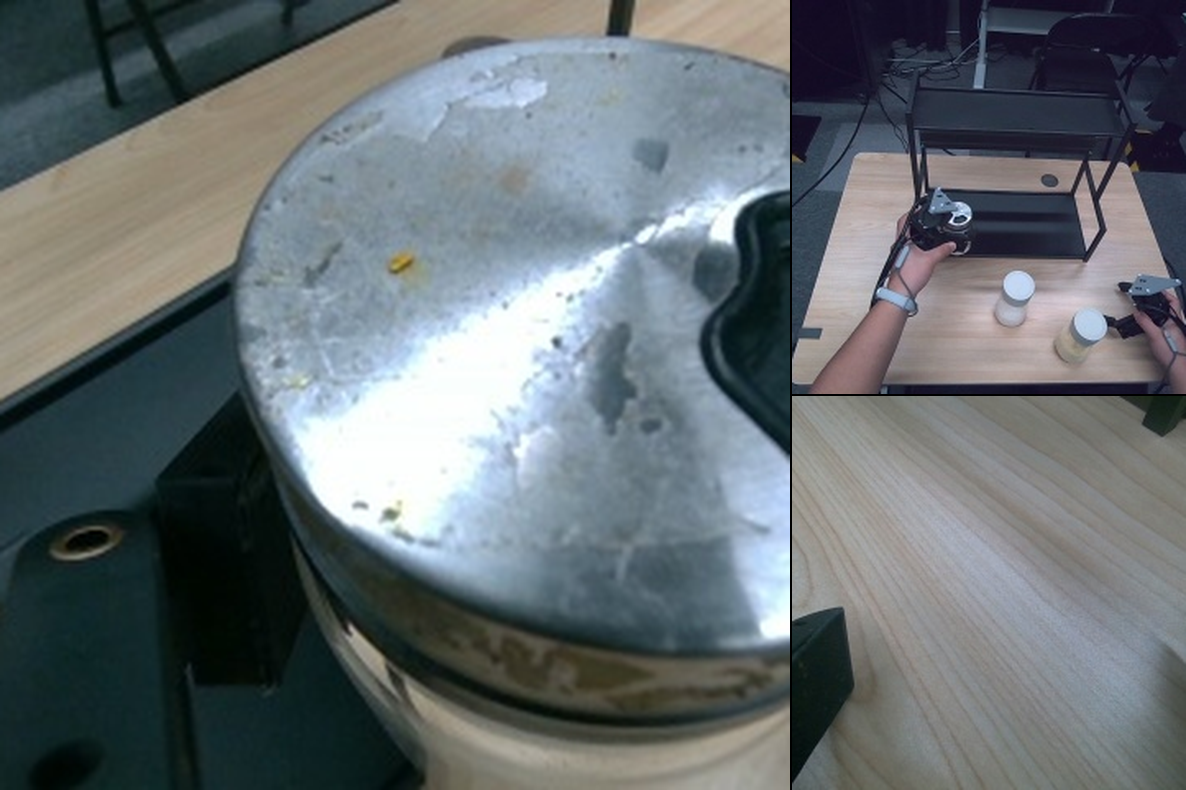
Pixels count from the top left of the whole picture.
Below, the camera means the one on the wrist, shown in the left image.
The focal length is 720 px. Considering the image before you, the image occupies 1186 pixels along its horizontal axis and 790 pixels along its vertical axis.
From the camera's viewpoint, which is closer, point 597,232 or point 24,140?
point 597,232

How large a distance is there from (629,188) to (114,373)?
28.2cm

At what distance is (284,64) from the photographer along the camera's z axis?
459 mm

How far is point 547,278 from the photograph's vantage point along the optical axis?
2.67 inches

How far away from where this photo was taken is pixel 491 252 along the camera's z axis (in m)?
0.070

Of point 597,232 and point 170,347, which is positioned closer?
point 597,232

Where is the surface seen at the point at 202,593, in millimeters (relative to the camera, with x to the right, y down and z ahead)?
(-21, 22, 82)

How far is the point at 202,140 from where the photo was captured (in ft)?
1.357

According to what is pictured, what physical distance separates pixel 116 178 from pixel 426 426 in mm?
384

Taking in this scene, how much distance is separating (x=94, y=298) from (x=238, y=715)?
20.5 cm

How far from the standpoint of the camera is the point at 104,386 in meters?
0.312

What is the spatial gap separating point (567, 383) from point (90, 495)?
25.4 cm

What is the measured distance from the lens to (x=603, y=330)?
0.064 meters

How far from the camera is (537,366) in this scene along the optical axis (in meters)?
0.064

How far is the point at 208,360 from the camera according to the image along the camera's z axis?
0.312m

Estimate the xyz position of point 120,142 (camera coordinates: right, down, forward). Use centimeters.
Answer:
(-14.9, -13.9, 41.7)
